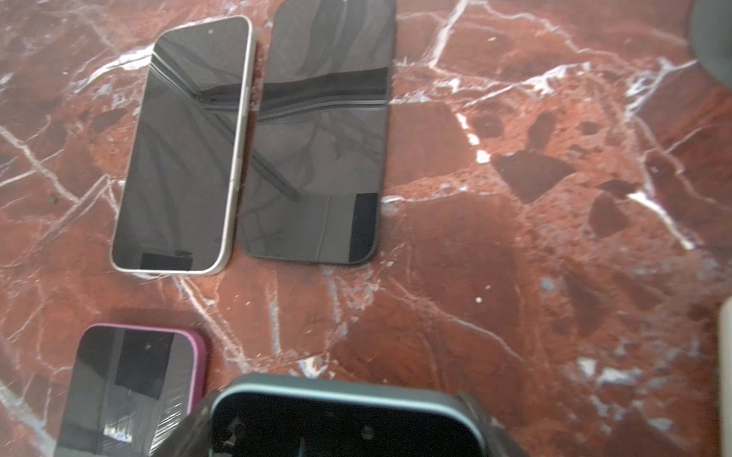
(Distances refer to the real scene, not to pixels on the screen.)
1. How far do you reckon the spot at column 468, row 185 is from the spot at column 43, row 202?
10.3 inches
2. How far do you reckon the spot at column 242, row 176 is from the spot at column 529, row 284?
5.7 inches
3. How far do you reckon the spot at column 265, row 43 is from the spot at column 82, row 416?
8.4 inches
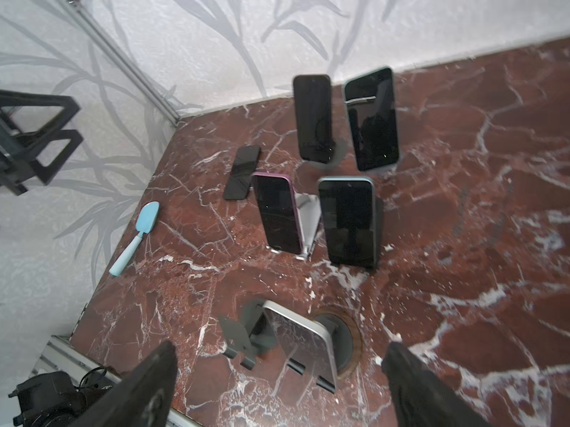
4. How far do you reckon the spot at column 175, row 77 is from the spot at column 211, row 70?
5.5 inches
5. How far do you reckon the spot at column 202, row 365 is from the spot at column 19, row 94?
16.9 inches
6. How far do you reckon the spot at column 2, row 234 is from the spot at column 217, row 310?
21.2 inches
